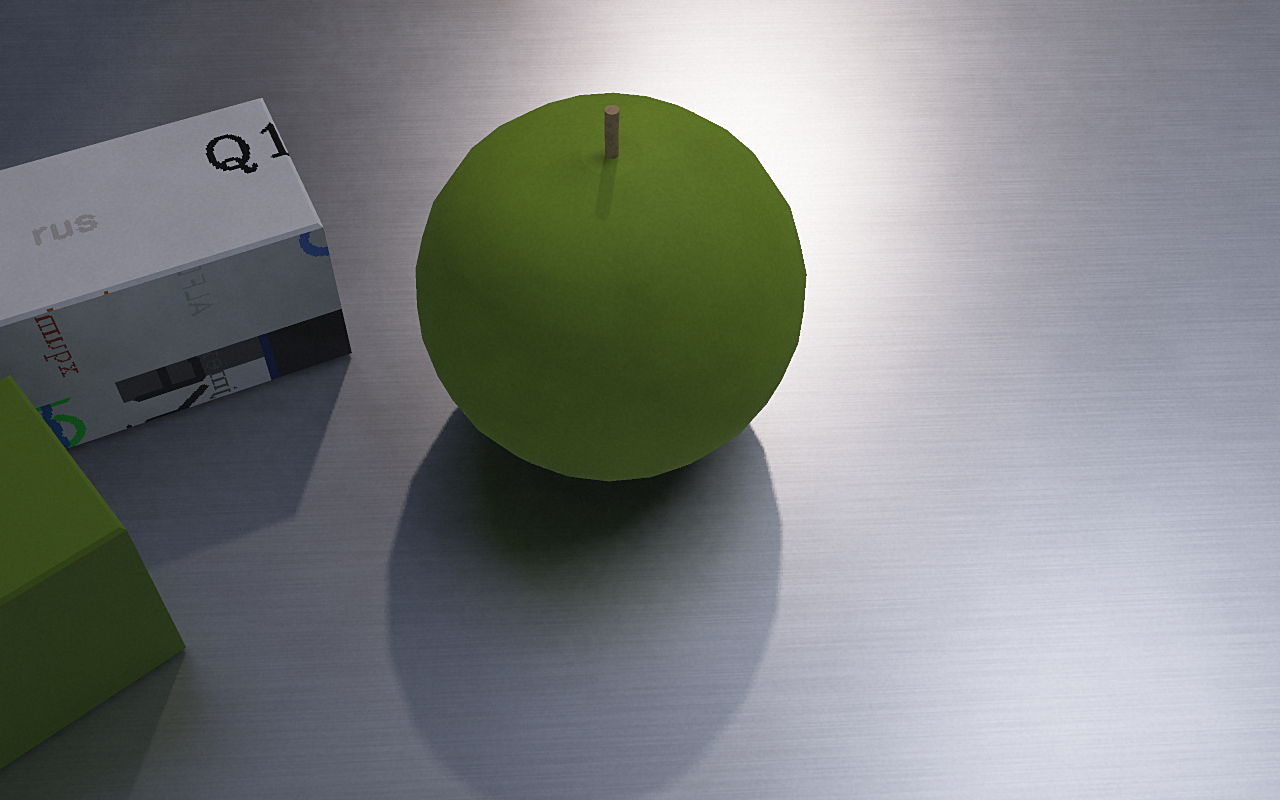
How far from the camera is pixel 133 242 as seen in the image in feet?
0.892

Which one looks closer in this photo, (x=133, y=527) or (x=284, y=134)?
(x=133, y=527)

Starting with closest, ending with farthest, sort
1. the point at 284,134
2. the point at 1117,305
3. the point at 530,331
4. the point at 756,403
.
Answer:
1. the point at 530,331
2. the point at 756,403
3. the point at 1117,305
4. the point at 284,134

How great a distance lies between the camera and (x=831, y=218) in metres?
0.336

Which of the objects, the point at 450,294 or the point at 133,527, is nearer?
the point at 450,294

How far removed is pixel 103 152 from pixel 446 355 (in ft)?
0.300

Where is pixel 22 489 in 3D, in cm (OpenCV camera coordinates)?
(-10.3, 1.5, 23.4)

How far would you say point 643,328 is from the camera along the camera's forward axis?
9.40 inches

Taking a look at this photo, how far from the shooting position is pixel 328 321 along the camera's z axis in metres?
0.297

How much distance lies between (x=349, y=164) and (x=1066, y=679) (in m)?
0.205

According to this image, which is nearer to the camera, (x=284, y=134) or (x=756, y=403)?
(x=756, y=403)

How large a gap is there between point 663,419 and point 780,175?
118mm

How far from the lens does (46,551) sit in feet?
0.744

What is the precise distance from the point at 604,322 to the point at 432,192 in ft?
0.383

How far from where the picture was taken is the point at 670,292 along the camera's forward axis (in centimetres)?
23.9

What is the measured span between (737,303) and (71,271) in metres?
0.128

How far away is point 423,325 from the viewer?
0.864 ft

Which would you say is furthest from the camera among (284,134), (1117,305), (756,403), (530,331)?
(284,134)

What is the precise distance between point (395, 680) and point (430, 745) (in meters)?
0.015

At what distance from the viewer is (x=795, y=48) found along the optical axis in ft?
1.231

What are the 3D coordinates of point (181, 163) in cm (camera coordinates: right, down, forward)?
(-9.4, -4.8, 28.5)

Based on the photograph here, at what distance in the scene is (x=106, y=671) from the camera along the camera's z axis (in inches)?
9.88

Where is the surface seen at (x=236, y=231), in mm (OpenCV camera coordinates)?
(-79, -33, 274)
